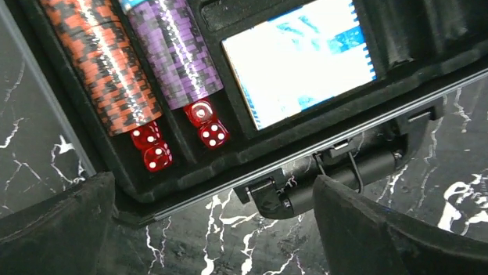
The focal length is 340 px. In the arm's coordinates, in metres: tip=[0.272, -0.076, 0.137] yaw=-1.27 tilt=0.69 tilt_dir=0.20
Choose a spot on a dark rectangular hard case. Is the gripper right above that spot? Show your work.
Dark rectangular hard case: at (454, 12)
Where the gripper would land: (203, 142)
Offset right in the picture ≈ 0.188 m
Offset up in the picture ≈ 0.093 m
Picture right, in the arm's axes = (cos(yaw), sin(yaw)) = (cos(-1.27), sin(-1.27)) = (0.296, -0.955)
Picture up, in the arm's axes = (-sin(yaw), cos(yaw)) = (0.955, 0.296)
Move = offset right · picture right + offset up · picture up = 0.188 · (0.296, -0.955) + 0.093 · (0.955, 0.296) = (0.144, -0.152) m
Target = tip + move = (0.272, -0.076) + (0.144, -0.152) = (0.416, -0.228) m
Distance to move = √(0.144² + (-0.152)²) = 0.209 m
Lined up (within 0.02 m)? 0.209 ≥ 0.02, so no
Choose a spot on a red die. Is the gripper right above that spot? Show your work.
Red die: at (213, 132)
Where the gripper would land: (203, 142)
Offset right in the picture ≈ 0.006 m
Offset up in the picture ≈ 0.006 m
Picture right, in the arm's axes = (cos(yaw), sin(yaw)) = (cos(-1.27), sin(-1.27)) = (0.296, -0.955)
Picture up, in the arm's axes = (-sin(yaw), cos(yaw)) = (0.955, 0.296)
Move = offset right · picture right + offset up · picture up = 0.006 · (0.296, -0.955) + 0.006 · (0.955, 0.296) = (0.008, -0.004) m
Target = tip + move = (0.272, -0.076) + (0.008, -0.004) = (0.280, -0.080) m
Distance to move = √(0.008² + (-0.004)²) = 0.009 m
Lined up (within 0.02 m)? 0.009 < 0.02, so yes
